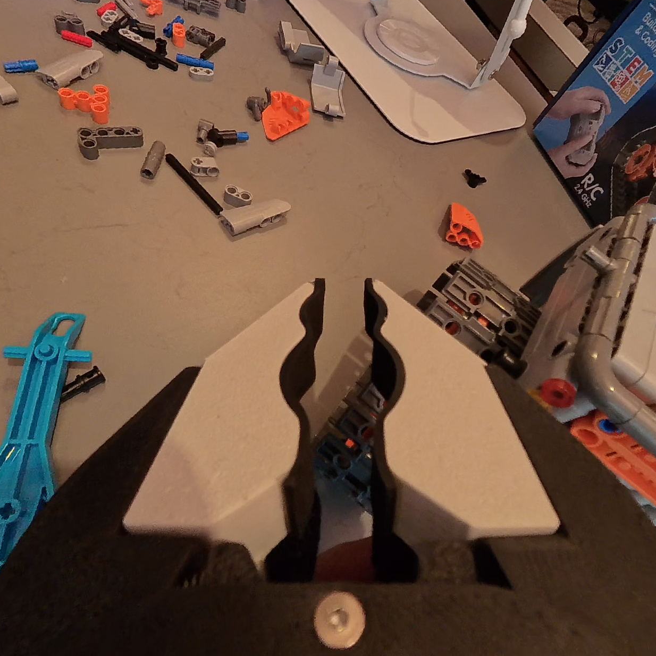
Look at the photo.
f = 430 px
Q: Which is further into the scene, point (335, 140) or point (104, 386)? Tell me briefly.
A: I think point (335, 140).
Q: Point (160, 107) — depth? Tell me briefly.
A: I'd say 0.264 m.
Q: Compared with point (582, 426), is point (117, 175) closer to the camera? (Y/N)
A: N
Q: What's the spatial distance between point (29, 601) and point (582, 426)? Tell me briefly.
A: Roughly 0.117 m.
